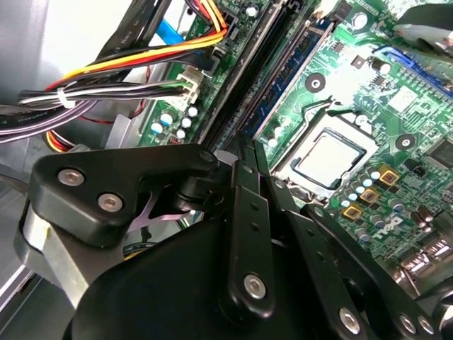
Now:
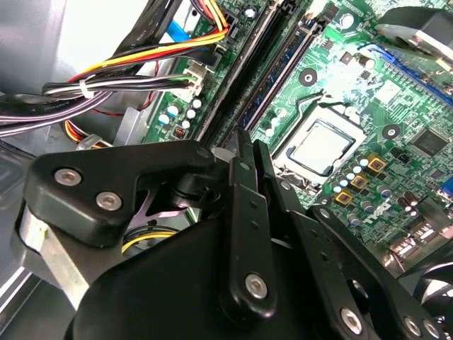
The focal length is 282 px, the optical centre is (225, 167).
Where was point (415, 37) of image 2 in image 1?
[446, 40]
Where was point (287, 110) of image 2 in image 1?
[292, 118]
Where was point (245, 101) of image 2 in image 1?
[246, 109]
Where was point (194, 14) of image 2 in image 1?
[189, 13]
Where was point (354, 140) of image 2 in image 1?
[365, 151]
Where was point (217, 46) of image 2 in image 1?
[215, 48]
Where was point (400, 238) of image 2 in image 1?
[412, 254]
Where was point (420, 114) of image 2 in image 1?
[438, 123]
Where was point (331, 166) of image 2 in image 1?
[339, 179]
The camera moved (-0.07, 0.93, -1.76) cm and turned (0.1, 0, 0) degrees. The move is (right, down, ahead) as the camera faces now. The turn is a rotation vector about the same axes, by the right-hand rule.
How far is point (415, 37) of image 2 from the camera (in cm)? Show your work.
Match in image 1: (446, 40)
Lens distortion: small
Without the rotation = (446, 40) rotated by (-0.1, 0, 0) degrees = (446, 41)
Parallax in x = 446 − 415 = 31 px
Pixels from centre = 446 − 225 = 221 px
Depth = (focal length × move right − pixels from centre × move ahead) ÷ parallax = (282 × (-0.07) − 221 × (-1.76)) ÷ 31 = (-19.74 − (-388.96)) ÷ 31 = 369.22 ÷ 31 = 11.9 cm
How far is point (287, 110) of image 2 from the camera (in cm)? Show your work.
Match in image 1: (292, 118)
Lens distortion: small
Without the rotation = (292, 118) rotated by (-0.1, 0, 0) degrees = (292, 119)
Parallax in y = 119 − 110 = 9 px, too small to triangulate
Depth ≈ 20.2 cm
